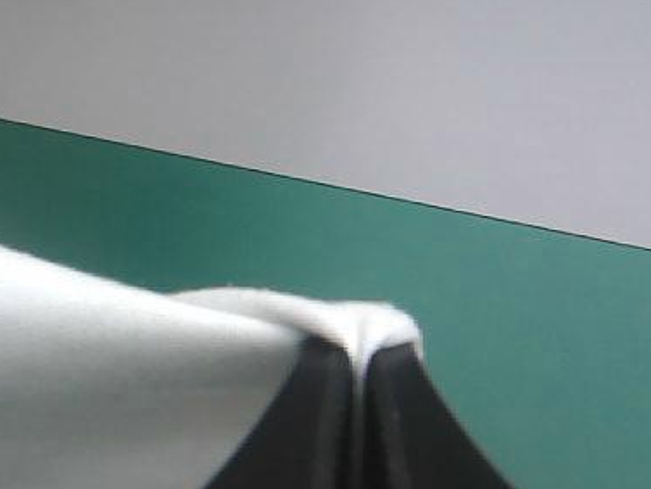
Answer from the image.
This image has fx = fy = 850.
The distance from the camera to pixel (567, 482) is 60 centimetres.
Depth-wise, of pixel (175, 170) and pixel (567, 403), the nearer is pixel (567, 403).
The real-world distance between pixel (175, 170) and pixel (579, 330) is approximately 37 centimetres.
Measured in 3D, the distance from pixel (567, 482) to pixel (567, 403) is 6 centimetres.
